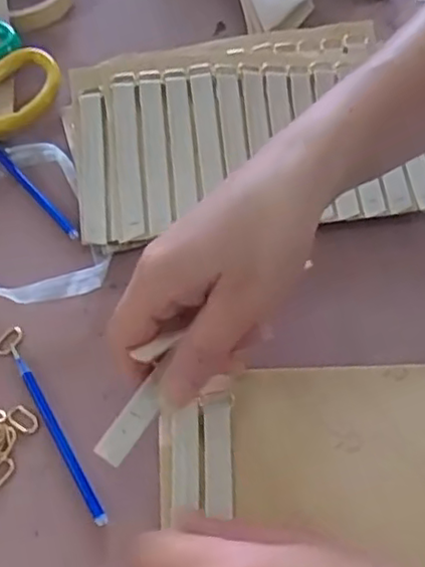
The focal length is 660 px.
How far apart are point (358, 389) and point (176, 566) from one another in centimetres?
15.1

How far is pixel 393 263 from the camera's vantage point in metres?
0.382

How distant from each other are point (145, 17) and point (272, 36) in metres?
0.150

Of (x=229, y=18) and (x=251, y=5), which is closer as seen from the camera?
(x=251, y=5)

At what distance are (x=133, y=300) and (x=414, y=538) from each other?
0.566 feet

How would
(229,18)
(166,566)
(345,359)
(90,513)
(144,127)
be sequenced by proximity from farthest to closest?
(229,18) → (144,127) → (345,359) → (90,513) → (166,566)

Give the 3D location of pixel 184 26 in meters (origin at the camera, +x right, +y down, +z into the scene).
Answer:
(-0.023, -0.208, 0.551)

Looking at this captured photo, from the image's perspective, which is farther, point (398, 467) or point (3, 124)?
point (3, 124)

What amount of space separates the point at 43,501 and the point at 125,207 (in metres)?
0.168

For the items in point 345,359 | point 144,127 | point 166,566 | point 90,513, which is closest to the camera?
point 166,566

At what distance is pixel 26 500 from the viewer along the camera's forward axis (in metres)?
0.318

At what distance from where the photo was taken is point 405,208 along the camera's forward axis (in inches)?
15.31

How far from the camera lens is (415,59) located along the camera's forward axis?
310 millimetres

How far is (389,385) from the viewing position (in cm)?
34.4

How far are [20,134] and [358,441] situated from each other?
28.3 centimetres

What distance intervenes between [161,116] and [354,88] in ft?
0.460

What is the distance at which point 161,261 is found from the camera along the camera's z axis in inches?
11.15

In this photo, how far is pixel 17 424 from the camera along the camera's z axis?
33.4 cm

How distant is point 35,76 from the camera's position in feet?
1.507

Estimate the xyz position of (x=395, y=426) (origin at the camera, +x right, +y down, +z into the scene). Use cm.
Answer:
(9.4, 7.3, 33.3)

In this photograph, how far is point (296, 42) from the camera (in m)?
0.433

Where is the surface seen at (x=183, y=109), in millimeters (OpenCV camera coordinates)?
(-17, -105, 408)

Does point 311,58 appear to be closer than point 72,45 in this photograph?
Yes
